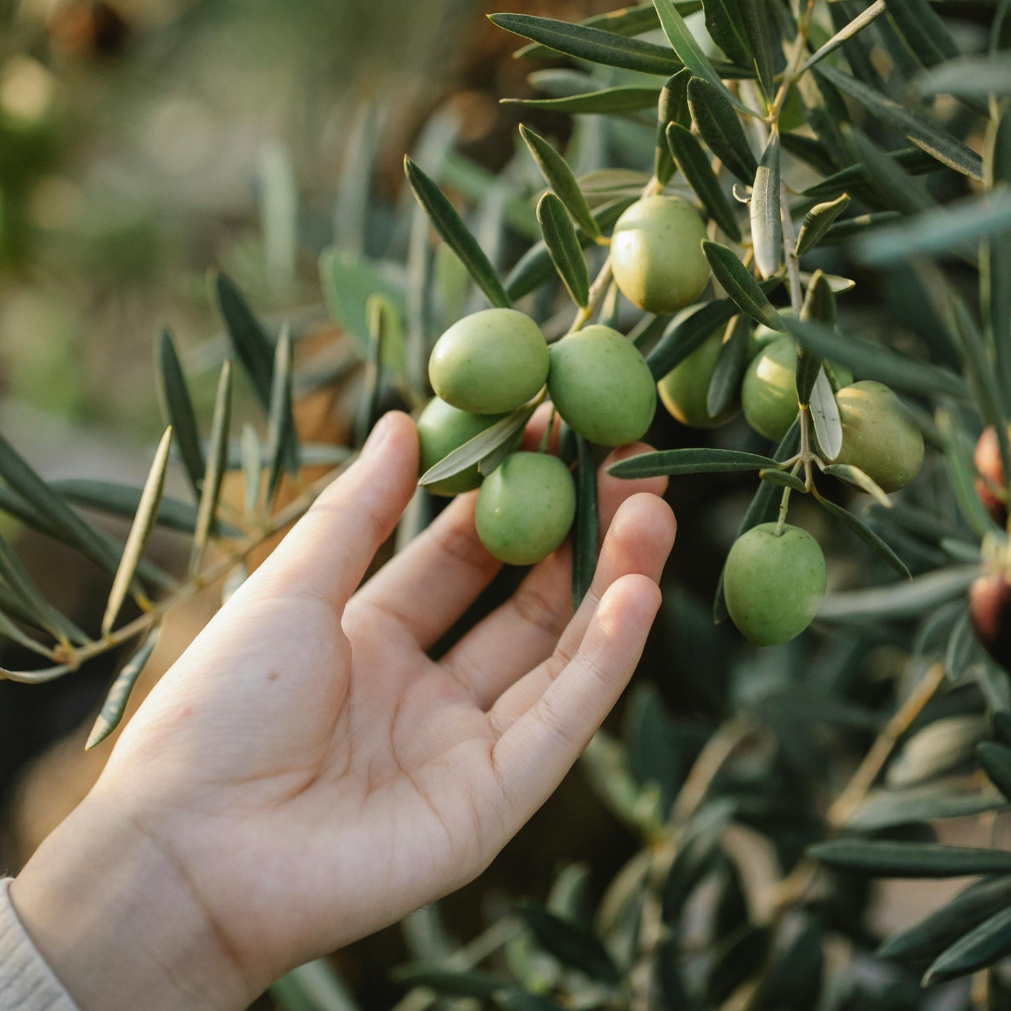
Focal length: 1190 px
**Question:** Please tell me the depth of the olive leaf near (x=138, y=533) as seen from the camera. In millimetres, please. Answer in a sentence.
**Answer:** The range from the camera to the olive leaf near (x=138, y=533) is 265 mm.

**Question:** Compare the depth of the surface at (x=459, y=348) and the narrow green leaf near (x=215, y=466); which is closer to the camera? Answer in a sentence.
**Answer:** Between the surface at (x=459, y=348) and the narrow green leaf near (x=215, y=466), the one more in the foreground is the surface at (x=459, y=348).

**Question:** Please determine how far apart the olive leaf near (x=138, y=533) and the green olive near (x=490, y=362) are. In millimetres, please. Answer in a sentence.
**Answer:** The 3D distance between the olive leaf near (x=138, y=533) and the green olive near (x=490, y=362) comes to 91 mm.

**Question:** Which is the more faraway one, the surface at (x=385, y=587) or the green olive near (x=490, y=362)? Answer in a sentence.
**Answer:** Between the surface at (x=385, y=587) and the green olive near (x=490, y=362), the greater distance from the camera belongs to the surface at (x=385, y=587).

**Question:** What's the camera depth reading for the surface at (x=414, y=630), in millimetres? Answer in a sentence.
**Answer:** Looking through the camera, the surface at (x=414, y=630) is about 341 mm away.

